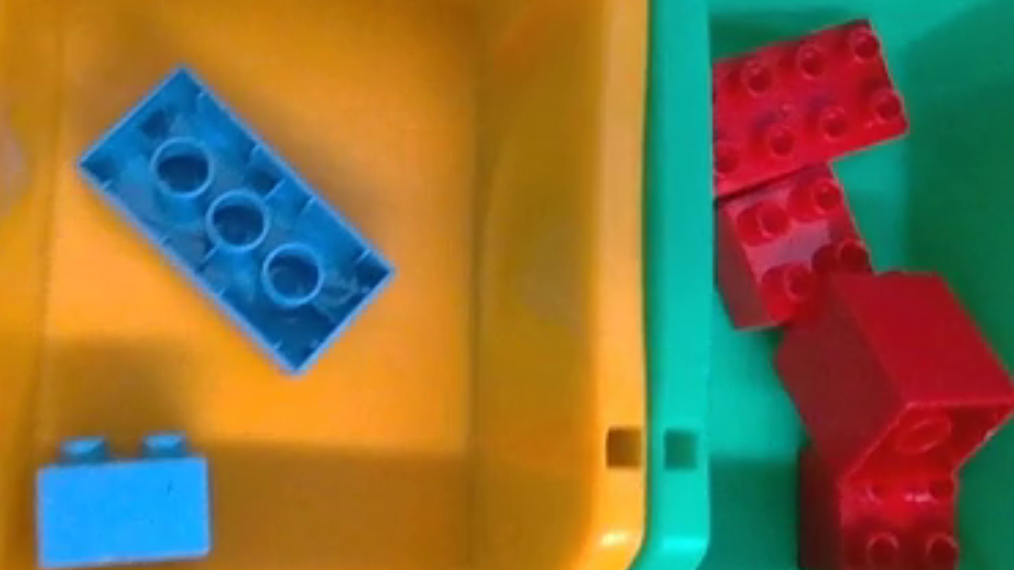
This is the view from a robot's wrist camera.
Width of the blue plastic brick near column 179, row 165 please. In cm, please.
From the image, the width of the blue plastic brick near column 179, row 165 is estimated at 3.1 cm.
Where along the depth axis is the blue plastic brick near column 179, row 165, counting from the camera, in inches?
In camera coordinates, the blue plastic brick near column 179, row 165 has a depth of 9.3 in.
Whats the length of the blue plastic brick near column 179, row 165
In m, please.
The real-world length of the blue plastic brick near column 179, row 165 comes to approximately 0.065 m.
